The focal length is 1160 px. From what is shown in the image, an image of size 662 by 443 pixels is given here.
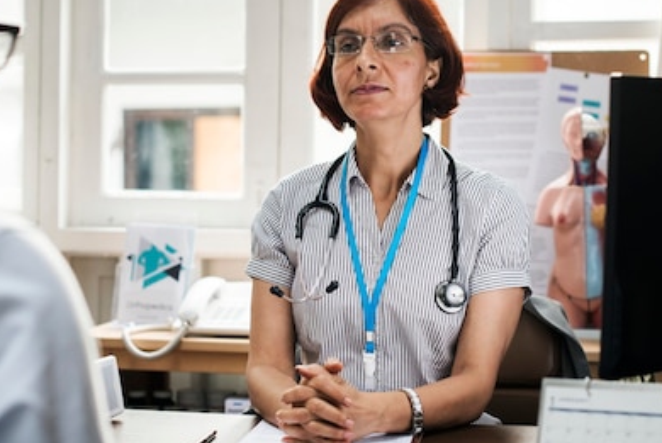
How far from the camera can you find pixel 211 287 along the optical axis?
3192 millimetres

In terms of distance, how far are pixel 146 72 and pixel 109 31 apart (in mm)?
197

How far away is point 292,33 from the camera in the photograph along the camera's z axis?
354 centimetres

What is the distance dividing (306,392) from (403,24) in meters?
0.89

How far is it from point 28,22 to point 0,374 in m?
3.05

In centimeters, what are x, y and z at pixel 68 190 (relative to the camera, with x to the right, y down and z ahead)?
(-84, -10, 373)

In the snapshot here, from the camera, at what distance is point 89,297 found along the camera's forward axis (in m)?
3.67

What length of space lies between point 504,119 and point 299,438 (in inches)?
67.7

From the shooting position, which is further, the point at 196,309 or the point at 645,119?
the point at 196,309

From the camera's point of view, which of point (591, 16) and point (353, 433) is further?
point (591, 16)

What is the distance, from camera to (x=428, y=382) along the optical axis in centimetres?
211

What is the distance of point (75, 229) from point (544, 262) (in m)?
1.46

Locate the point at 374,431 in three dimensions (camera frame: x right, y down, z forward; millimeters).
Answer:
(66, 317, 1761)

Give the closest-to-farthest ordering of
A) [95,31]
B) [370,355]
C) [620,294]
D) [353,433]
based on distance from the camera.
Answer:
[620,294] → [353,433] → [370,355] → [95,31]

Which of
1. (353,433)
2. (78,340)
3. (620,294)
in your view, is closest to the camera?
(78,340)

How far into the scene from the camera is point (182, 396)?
11.4 ft

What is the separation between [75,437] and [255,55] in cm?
280

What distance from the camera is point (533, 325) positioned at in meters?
2.19

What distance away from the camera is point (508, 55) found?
128 inches

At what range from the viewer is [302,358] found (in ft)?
7.27

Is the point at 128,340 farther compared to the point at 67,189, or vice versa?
the point at 67,189

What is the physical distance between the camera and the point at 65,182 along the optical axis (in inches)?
145

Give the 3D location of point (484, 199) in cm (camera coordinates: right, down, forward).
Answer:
(29, -4, 220)
